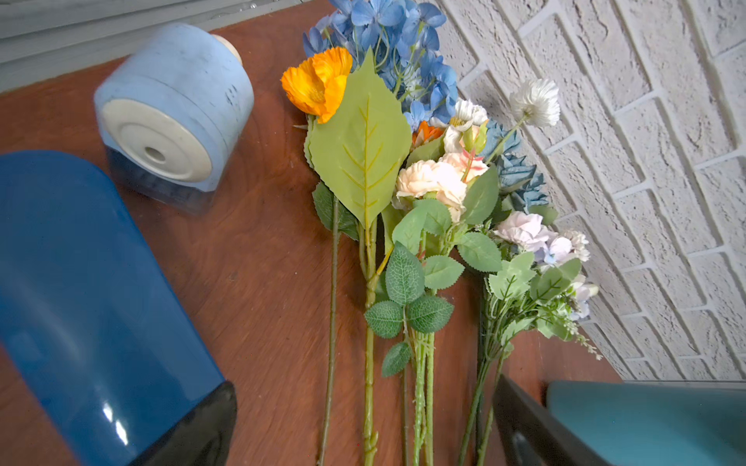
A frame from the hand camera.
To keep the white flower at pixel 534,102 in the shot while discarding one half, right or left, which half goes?
1. left
2. right
Answer: 1
Suppose something hits the green leaf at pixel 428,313 on the side opposite the yellow-orange sunflower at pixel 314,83. Does the green leaf move right or left in the image?
1. right
2. left
Answer: 2
If a flash went off at the camera, which object would its light reach first, the white flower at pixel 534,102 or the green leaf?
1. the green leaf
2. the white flower
Answer: 1
To put the white flower at pixel 534,102 dead centre, is aiming the camera a bit more to the left the correct fix?
1. no
2. yes
Answer: 1
Would the white flower at pixel 534,102 have a bigger row number than the green leaf in an image array where row 0 is the top?
1. no
2. yes
Answer: 1
If both were identical tools, which would look larger to this wrist camera, the white flower at pixel 534,102 or the green leaf?
1. the green leaf
2. the white flower
Answer: 1
